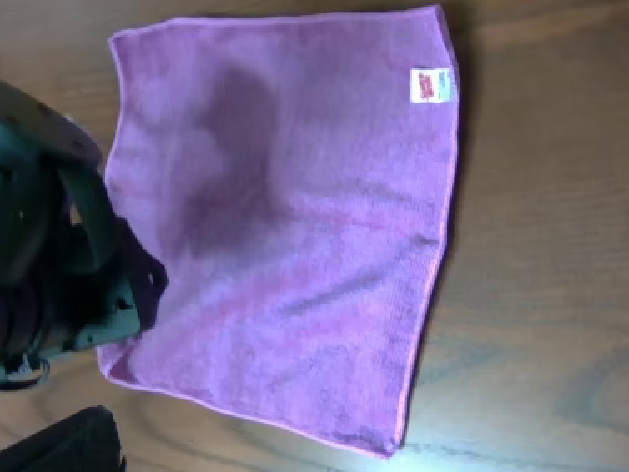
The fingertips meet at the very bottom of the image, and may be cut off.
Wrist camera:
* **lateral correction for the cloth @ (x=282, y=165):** Left
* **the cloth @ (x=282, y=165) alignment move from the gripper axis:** Left 7 cm and down 3 cm
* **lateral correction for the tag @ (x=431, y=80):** Right
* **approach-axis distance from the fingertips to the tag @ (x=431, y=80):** 29 cm
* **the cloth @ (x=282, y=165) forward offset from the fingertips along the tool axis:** 31 cm
